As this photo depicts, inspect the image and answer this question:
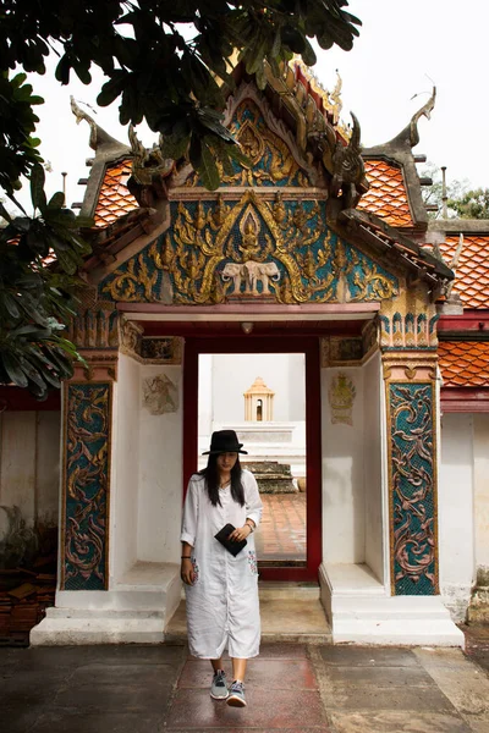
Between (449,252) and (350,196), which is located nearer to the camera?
(350,196)

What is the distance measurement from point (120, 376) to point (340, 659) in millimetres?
2881

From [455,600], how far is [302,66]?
5633 mm

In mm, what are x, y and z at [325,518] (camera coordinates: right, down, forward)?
(787, 1473, 7062)

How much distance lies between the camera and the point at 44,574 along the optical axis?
652cm

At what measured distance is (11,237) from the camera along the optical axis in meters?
3.74

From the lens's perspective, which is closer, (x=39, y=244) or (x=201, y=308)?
(x=39, y=244)

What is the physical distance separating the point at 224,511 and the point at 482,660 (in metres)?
2.54

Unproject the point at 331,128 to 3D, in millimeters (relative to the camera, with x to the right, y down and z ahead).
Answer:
(696, -1893, 5809)

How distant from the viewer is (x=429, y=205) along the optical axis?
7914mm

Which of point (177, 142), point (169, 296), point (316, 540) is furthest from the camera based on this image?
point (316, 540)

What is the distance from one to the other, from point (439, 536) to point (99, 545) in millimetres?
2813

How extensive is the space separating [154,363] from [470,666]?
385 cm

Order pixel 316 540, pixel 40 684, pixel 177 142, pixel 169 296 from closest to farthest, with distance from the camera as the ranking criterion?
pixel 177 142 < pixel 40 684 < pixel 169 296 < pixel 316 540

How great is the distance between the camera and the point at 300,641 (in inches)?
232

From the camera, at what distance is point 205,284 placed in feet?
20.0

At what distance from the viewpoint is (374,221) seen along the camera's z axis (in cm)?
591

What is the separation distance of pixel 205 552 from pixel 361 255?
2829 mm

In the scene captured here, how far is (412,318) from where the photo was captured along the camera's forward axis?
20.0ft

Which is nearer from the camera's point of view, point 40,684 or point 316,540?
point 40,684

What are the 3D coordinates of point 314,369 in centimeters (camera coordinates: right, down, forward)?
(70, 3, 731)

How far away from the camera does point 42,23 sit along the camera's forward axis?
352 cm

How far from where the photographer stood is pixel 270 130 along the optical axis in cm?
617
